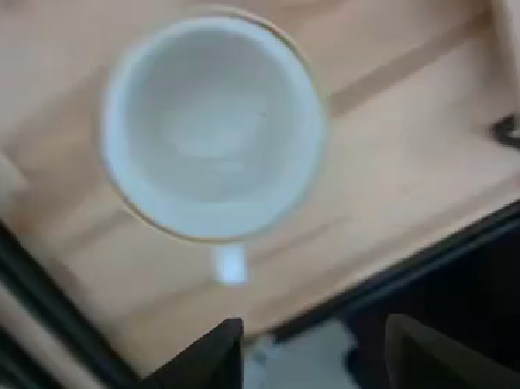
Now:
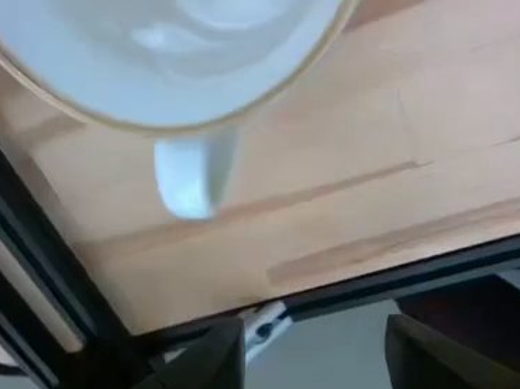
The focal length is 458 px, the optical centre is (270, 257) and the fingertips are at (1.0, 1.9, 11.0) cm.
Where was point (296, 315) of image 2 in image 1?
[282, 341]
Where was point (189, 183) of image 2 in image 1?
[232, 267]
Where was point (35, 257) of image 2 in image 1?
[76, 337]
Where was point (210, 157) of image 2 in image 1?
[247, 249]
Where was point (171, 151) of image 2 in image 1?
[223, 251]
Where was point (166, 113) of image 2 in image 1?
[219, 227]
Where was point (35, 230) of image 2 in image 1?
[73, 317]
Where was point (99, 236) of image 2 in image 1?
[122, 311]
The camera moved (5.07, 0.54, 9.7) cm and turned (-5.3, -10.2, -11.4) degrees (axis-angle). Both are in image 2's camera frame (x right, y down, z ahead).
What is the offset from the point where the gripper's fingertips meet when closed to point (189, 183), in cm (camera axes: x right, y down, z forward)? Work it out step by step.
In image 1: (232, 267)
Lens distortion: small
With the camera's turn undone = (232, 267) rotated by (5.3, 10.2, 11.4) degrees = (316, 225)
Parallax in x = 316 - 189 = 127 px
Pixels from centre = 316 - 270 = 46 px
Depth = (focal length × move right - pixels from centre × move ahead) / parallax = (458 × 5.07 - 46 × 9.7) / 127 = (2322.06 - 446.2) / 127 = 1875.86 / 127 = 14.8 cm
Right of the camera = (x - centre x) × depth / focal length = (189 - 270) × 14.8 / 458 = -2.6 cm
Down from the camera = (y - centre y) × depth / focal length = (183 - 257) × 14.8 / 458 = -2.4 cm
From the fingertips = (right, down, depth) - fingertips = (-2.6, -2.4, 14.8) - (1.0, 1.9, 11.0) = (-3.6, -4.3, 3.8) cm
If I closed now, would that point be between the fingertips? no
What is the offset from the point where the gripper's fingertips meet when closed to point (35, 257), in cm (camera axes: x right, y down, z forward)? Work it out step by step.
In image 1: (76, 337)
Lens distortion: small
With the camera's turn undone = (76, 337) rotated by (5.3, 10.2, 11.4) degrees = (160, 261)
Parallax in x = 160 - 35 = 125 px
Pixels from centre = 160 - 270 = -110 px
Depth = (focal length × move right - pixels from centre × move ahead) / parallax = (458 × 5.07 - (-110) × 9.7) / 125 = (2322.06 - (-1067)) / 125 = 3389.06 / 125 = 27.1 cm
Right of the camera = (x - centre x) × depth / focal length = (35 - 270) × 27.1 / 458 = -13.9 cm
Down from the camera = (y - centre y) × depth / focal length = (257 - 257) × 27.1 / 458 = 0.0 cm
From the fingertips = (right, down, depth) - fingertips = (-13.9, 0.0, 27.1) - (1.0, 1.9, 11.0) = (-14.9, -1.9, 16.1) cm
If I closed now, would that point be between the fingertips? no
